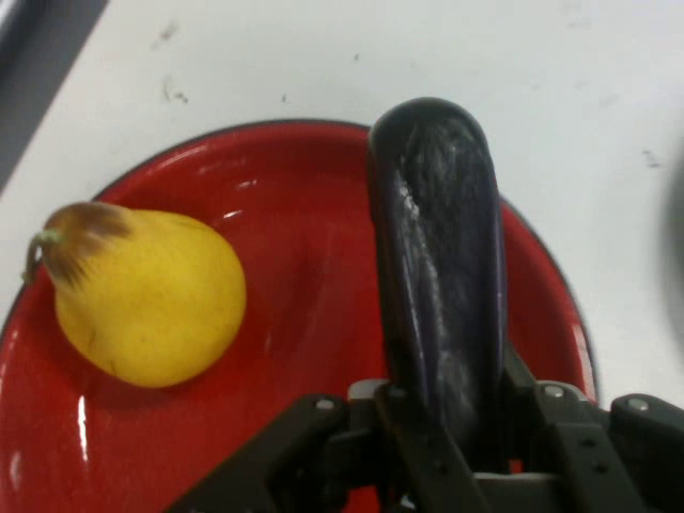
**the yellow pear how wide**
9.7 centimetres

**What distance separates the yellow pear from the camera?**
25.6 centimetres

